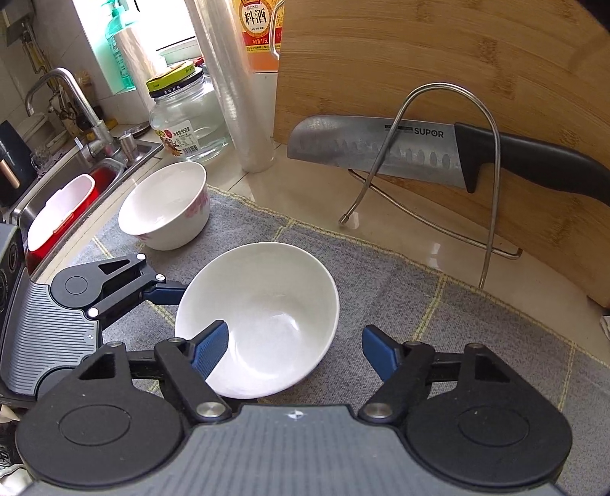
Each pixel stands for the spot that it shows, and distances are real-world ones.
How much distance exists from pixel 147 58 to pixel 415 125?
417 mm

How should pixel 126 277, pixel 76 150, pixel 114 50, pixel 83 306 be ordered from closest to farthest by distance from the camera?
pixel 83 306 < pixel 126 277 < pixel 114 50 < pixel 76 150

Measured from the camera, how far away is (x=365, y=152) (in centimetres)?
21.7

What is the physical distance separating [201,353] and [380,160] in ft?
0.61

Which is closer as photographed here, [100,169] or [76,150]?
[100,169]

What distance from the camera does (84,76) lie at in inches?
21.78

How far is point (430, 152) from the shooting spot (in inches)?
6.91

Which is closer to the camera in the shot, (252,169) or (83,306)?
(83,306)

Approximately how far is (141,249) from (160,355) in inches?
10.61

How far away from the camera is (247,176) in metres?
0.35

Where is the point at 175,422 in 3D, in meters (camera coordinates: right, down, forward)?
(-0.024, 0.033, 0.048)

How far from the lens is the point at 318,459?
4.0 centimetres

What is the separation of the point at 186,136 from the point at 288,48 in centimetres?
19.5

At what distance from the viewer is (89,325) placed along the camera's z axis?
140 millimetres

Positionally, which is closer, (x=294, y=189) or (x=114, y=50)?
(x=294, y=189)

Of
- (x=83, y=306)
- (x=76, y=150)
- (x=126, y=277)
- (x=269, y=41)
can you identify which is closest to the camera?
(x=83, y=306)

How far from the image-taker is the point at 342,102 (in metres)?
0.21

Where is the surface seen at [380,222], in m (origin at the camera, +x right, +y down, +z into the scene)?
(0.082, -0.037, 0.262)

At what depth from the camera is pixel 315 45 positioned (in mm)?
198

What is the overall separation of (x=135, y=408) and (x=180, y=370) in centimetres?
2.4

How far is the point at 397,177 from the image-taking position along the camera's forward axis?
0.693 ft

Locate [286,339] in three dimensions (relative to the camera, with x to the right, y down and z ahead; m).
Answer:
(-0.007, 0.058, 0.207)

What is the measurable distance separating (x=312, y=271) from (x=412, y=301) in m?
0.09
